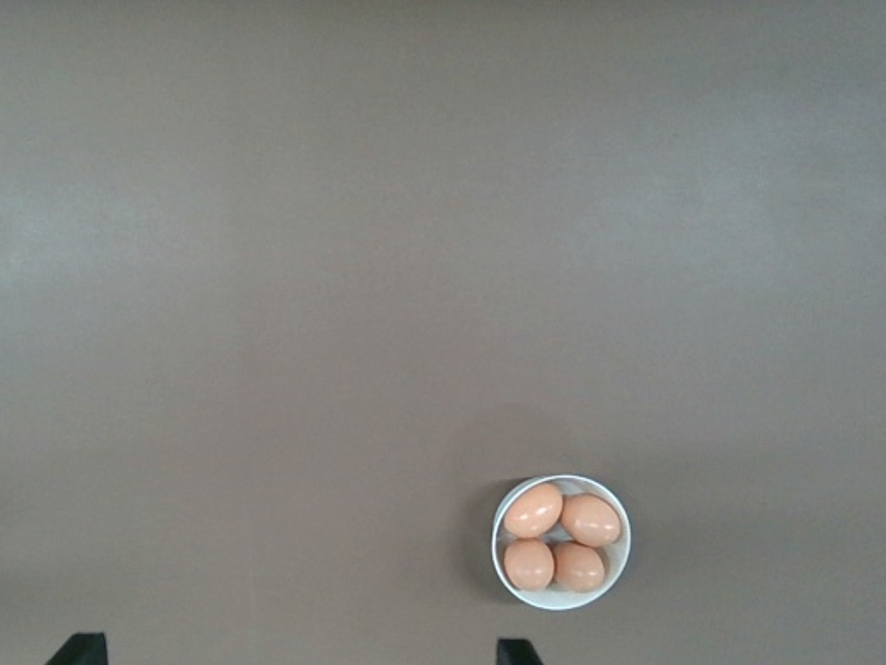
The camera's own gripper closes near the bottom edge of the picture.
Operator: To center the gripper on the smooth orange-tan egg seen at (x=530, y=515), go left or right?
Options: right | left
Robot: right
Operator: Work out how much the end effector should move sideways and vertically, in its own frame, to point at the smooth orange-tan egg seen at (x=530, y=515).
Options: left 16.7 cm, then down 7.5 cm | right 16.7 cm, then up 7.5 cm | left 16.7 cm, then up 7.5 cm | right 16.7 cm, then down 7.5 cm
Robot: right 16.7 cm, then down 7.5 cm
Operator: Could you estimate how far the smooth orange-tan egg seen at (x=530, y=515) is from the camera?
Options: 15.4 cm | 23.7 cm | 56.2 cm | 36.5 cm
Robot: 56.2 cm
